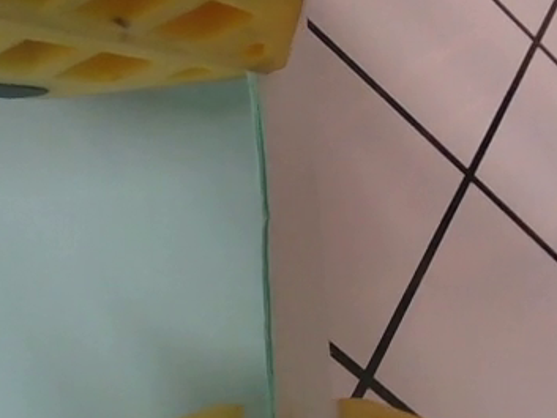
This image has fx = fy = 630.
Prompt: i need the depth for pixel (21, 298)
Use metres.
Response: 0.163 m

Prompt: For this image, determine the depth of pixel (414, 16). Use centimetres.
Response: 27.3 cm

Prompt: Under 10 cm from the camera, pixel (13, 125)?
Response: no

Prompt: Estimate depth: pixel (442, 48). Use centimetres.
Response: 27.4 cm

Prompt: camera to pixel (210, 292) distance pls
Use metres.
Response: 0.184 m

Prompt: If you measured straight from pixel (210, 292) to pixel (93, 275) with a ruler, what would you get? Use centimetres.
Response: 3.4 cm

